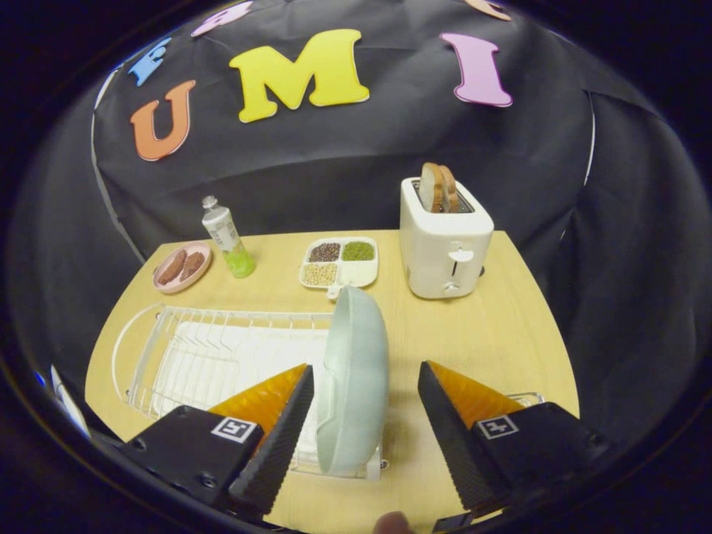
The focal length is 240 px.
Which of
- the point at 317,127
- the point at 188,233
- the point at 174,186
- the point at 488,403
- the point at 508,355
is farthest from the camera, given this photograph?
the point at 188,233

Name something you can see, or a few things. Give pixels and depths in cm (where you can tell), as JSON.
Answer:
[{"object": "pale green plate", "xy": [354, 377]}, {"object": "white toaster", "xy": [443, 240], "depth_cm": 32.1}, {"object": "wooden table", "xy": [478, 333], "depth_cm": 34.3}, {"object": "white wire dish rack", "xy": [197, 355]}, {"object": "small bottle", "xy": [225, 235], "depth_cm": 43.6}]

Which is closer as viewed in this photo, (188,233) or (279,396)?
(279,396)

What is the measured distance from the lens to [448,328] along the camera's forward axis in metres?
0.362

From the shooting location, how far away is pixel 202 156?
0.538 m

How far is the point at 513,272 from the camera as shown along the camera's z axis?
45.6 centimetres

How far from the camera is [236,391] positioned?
27.7 centimetres

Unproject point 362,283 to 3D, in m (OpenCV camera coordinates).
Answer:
(0.012, 0.037, 0.459)

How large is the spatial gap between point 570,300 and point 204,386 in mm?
1043

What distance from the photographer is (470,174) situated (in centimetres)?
57.3

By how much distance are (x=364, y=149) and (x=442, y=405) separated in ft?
2.060

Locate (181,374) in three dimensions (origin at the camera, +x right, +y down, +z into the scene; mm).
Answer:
(-314, 214, 290)

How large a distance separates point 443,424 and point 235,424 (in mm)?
89

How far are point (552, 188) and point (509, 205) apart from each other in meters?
0.194

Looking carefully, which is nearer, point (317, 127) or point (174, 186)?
point (317, 127)

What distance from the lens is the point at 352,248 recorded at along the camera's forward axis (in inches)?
21.91

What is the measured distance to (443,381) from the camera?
0.108 metres

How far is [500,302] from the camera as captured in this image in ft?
1.289
